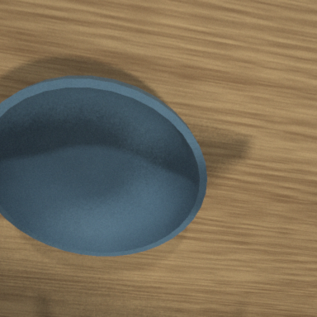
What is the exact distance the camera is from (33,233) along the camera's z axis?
150 millimetres

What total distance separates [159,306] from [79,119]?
0.517 ft

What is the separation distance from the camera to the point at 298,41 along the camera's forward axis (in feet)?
0.398

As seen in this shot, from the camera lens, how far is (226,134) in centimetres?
14.6

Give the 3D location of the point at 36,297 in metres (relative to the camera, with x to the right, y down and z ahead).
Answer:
(-0.084, 0.096, 0.226)

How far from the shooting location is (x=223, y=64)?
12.7 cm

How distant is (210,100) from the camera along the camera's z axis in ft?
0.447

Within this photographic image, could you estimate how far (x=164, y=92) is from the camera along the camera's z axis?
0.441 ft

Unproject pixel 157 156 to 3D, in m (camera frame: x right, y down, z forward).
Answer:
(-0.001, -0.001, 0.148)

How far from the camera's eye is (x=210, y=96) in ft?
0.443

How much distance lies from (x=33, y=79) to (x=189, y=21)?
65 millimetres

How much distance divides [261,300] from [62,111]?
0.185 m

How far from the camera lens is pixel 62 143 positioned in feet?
0.476

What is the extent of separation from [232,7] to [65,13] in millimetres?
59

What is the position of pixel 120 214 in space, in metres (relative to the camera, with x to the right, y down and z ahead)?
(-0.019, 0.028, 0.165)

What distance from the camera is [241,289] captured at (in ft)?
0.716

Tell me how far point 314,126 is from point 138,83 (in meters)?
0.078
